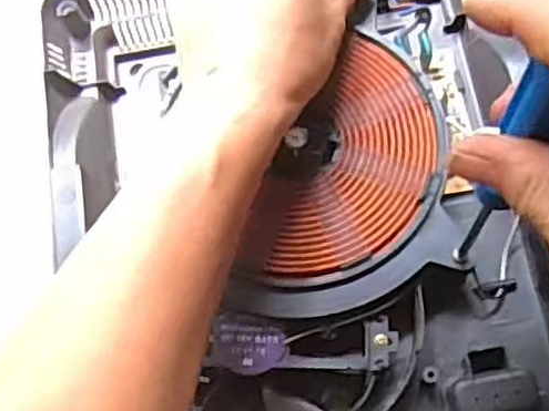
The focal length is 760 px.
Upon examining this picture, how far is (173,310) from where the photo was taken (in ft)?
0.922

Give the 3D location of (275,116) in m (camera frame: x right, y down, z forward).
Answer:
(0.001, -0.039, 0.334)

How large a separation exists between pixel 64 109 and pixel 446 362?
260 millimetres

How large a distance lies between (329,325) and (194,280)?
0.112 meters

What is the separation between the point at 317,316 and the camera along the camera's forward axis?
1.255ft

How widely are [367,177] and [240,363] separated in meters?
0.115

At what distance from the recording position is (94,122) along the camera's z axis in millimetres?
457

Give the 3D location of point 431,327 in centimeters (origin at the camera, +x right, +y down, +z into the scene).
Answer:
(8.5, 6.5, 40.2)

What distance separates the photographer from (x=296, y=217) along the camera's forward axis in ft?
1.275

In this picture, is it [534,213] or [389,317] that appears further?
[389,317]

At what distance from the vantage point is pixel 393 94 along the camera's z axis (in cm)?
40.6

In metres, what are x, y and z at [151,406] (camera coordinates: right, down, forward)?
(-0.042, 0.070, 0.265)

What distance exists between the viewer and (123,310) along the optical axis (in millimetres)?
271

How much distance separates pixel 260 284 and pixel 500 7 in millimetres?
203

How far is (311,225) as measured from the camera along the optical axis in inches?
15.24

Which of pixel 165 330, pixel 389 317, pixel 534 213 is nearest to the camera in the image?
pixel 534 213

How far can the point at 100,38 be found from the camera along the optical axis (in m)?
0.485

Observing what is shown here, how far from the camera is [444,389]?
1.267ft

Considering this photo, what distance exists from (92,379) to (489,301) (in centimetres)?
22.5

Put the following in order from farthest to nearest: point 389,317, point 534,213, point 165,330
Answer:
1. point 389,317
2. point 165,330
3. point 534,213

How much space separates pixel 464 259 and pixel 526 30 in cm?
17.4

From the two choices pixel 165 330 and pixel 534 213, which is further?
pixel 165 330
